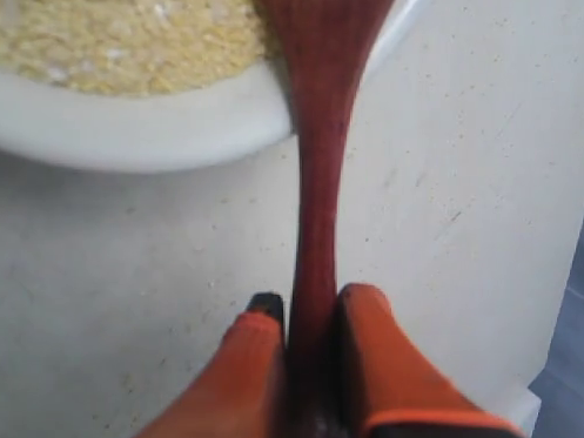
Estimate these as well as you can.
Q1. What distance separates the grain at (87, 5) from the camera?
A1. 3.4 inches

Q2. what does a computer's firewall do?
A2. filters network traffic to block unwanted connections

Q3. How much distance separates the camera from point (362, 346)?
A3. 3.7 inches

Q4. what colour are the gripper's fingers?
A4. orange-red with dark tips

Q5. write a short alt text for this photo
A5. a gripper holds a spoon by its handle over a white dish of small yellowish grains.

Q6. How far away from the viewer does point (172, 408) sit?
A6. 3.1 inches

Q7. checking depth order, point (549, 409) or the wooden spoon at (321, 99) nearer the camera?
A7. the wooden spoon at (321, 99)

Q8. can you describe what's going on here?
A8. a gripper is holding a reddish-brown spoon by the handle, with the other end over a rounded dish of little grains. the dish sits on a pale surface with some specks and marks on it.

